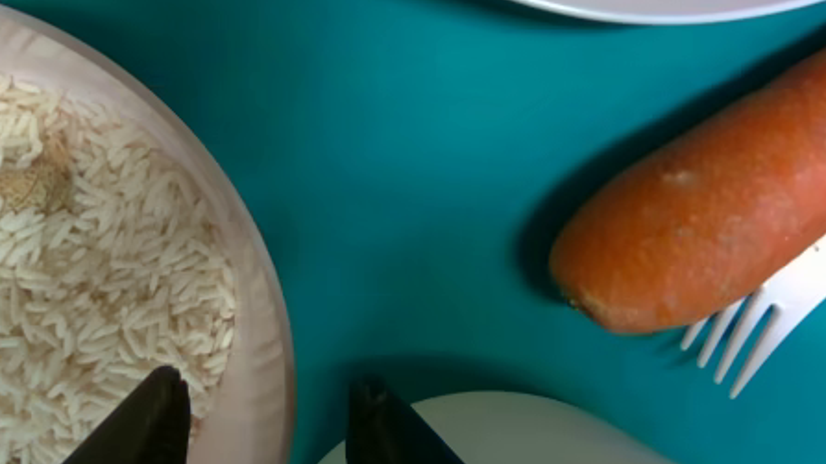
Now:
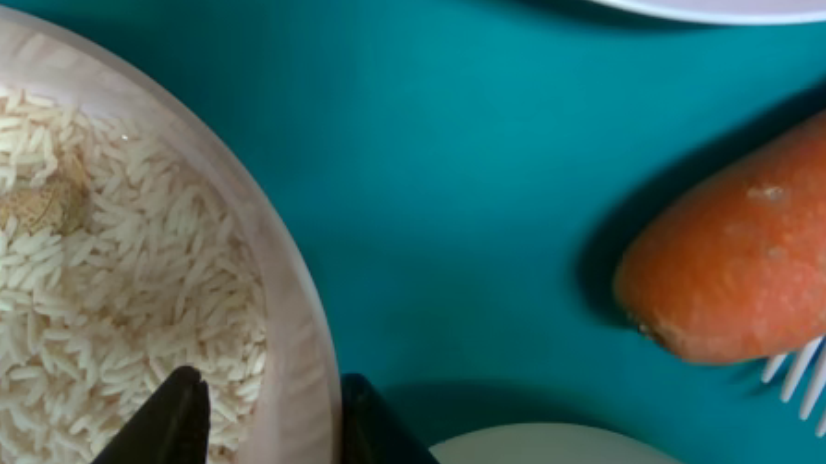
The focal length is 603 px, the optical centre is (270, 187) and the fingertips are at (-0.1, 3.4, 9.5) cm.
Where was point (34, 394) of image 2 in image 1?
[14, 361]
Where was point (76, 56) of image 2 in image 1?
[58, 48]
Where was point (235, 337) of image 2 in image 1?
[205, 313]
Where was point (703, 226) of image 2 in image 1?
[622, 209]
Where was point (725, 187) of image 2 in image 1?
[643, 173]
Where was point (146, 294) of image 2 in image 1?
[122, 272]
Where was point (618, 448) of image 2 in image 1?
[552, 413]
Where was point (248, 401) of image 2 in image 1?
[215, 373]
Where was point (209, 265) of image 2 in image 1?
[182, 246]
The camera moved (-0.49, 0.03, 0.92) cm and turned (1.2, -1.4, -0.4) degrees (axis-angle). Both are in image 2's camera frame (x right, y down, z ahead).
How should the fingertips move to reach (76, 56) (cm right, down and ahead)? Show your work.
Same point in image 1: (58, 48)
Lens distortion: small
Corrected for the turn = (58, 48) rotated by (-1.2, 1.4, 0.4) degrees = (76, 61)
Parallax in y = 61 − 56 = 5 px, too small to triangulate
Estimated depth ≈ 9.7 cm
Right of the camera = (x − centre x) × depth / focal length = (76 − 270) × 9.7 / 603 = -3.1 cm
Down from the camera = (y − centre y) × depth / focal length = (56 − 187) × 9.7 / 603 = -2.1 cm
From the fingertips = (right, down, depth) − fingertips = (-3.1, -2.1, 9.7) − (-0.1, 3.4, 9.5) = (-3.0, -5.5, 0.2) cm
Would closing now pinch that exact spot? no
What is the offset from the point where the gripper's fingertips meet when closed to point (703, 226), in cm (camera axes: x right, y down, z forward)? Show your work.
Same point in image 1: (622, 209)
Lens distortion: small
Corrected for the turn = (622, 209) rotated by (-1.2, 1.4, 0.4) degrees = (642, 225)
Parallax in x = 642 − 703 = -61 px
Pixels from centre = 642 − 270 = 372 px
Depth = (focal length × move right − pixels from centre × move ahead) / parallax = (603 × (-0.49) − 372 × 0.92) / (-61) = (-295.47 − 342.24) / (-61) = -637.71 / (-61) = 10.5 cm
Right of the camera = (x − centre x) × depth / focal length = (703 − 270) × 10.5 / 603 = 7.5 cm
Down from the camera = (y − centre y) × depth / focal length = (226 − 187) × 10.5 / 603 = 0.7 cm
From the fingertips = (right, down, depth) − fingertips = (7.5, 0.7, 10.5) − (-0.1, 3.4, 9.5) = (7.6, -2.7, 1.0) cm
Would closing now pinch that exact spot? no
